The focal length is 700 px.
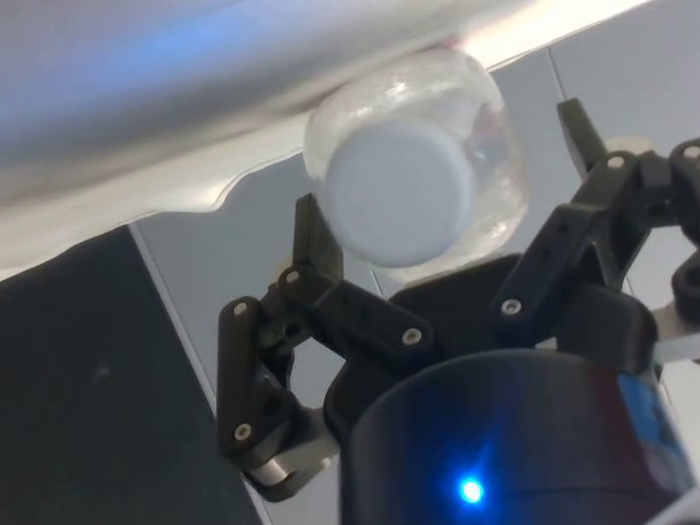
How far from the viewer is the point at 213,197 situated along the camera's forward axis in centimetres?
57.9

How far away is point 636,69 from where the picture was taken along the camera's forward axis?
40.47 inches

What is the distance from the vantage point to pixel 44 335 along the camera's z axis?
99.0 centimetres

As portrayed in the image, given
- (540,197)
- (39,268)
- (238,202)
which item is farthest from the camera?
(238,202)

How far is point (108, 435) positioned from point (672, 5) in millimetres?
1032

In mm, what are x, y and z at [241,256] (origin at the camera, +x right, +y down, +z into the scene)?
(-190, -11, 1221)

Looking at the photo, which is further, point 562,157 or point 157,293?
point 157,293

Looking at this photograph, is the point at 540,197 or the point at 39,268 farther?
the point at 540,197

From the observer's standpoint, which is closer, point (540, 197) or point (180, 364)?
point (540, 197)

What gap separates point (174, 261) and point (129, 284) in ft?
0.306

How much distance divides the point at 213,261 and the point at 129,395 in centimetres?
26.5

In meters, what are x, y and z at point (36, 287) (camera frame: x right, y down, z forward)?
(-0.443, 0.035, 0.996)

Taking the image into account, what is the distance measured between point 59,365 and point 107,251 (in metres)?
0.221

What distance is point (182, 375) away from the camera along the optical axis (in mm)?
1238

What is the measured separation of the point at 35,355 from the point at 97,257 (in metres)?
0.210

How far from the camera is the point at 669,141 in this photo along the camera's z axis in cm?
104.5

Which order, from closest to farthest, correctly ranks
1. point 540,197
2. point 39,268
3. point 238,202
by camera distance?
point 39,268 → point 540,197 → point 238,202

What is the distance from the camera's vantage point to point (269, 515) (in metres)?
1.362

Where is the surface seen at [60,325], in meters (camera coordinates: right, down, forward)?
(-0.420, 0.091, 1.022)

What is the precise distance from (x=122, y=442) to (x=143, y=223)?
37.5cm

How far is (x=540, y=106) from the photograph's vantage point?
1063mm

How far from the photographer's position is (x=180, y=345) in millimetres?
1252

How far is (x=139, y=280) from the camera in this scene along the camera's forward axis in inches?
47.34
